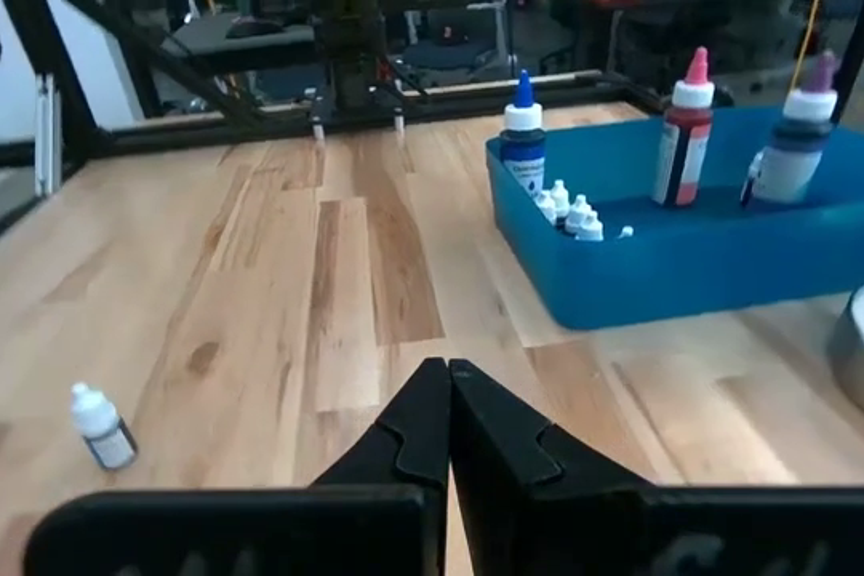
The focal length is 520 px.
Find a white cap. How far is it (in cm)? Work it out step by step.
Location: (93, 410)
Endpoints: (72, 391), (106, 430)
Apparent span = sqrt((106 - 72)^2 + (430 - 391)^2) = 52 px
Physical span: about 2.5 cm
Depth = focal length * physical span / apparent span = 520 * 2.5 / 52 = 25.0 cm
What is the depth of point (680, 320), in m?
0.318
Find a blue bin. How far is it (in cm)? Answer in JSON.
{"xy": [716, 256], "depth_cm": 29.1}
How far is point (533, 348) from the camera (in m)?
0.311
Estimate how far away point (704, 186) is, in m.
0.462
